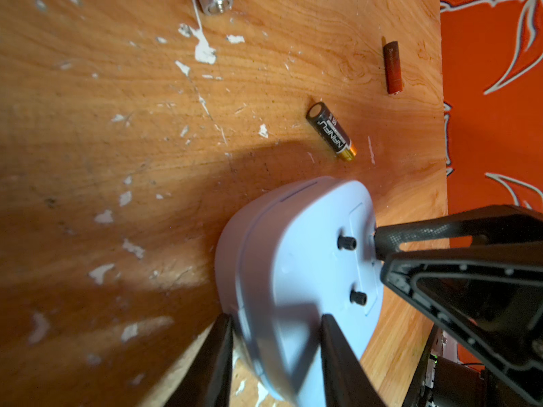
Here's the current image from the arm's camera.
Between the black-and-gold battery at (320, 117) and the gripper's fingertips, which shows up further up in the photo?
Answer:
The black-and-gold battery at (320, 117) is further up in the photo.
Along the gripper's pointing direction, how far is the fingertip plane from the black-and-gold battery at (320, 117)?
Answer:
Close to 8.8 cm.
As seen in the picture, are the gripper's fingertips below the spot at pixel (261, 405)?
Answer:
No.
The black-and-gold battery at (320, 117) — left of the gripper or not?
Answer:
No.
